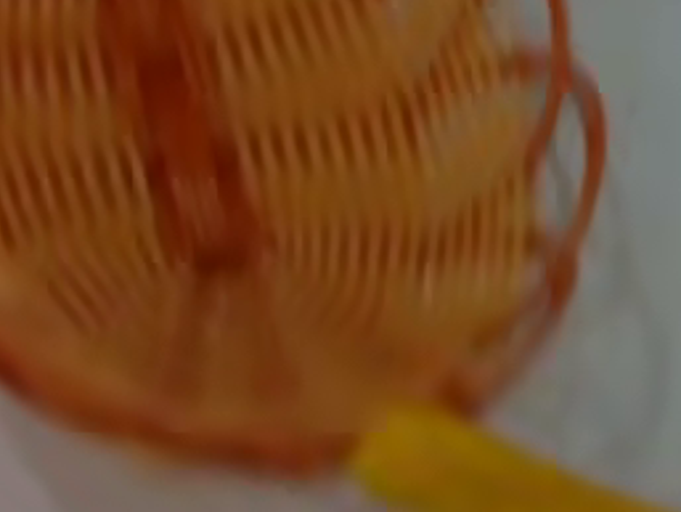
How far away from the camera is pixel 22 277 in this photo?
26.6cm

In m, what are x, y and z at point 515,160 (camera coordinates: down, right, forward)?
(-0.016, 0.030, 0.272)

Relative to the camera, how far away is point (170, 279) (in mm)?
276

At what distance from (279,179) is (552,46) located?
0.187ft

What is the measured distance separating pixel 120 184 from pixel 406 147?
51mm

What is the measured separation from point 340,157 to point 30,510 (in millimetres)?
80

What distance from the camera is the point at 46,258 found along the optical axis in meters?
0.272

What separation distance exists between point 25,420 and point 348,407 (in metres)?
0.054

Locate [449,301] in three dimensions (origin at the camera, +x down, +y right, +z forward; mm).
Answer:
(8, 18, 268)

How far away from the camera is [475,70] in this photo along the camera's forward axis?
284mm

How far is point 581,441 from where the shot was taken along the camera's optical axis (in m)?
0.280

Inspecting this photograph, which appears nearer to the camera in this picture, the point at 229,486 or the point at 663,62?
the point at 229,486

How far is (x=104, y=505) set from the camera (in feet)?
0.866

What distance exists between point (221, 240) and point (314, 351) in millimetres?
27

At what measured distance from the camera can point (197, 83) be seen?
11.58 inches

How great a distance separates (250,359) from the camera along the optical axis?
27.0 cm

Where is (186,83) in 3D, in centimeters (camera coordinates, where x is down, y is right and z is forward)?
(-3.2, -2.8, 29.4)

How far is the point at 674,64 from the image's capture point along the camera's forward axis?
0.319 meters

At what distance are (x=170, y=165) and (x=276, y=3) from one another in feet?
0.133
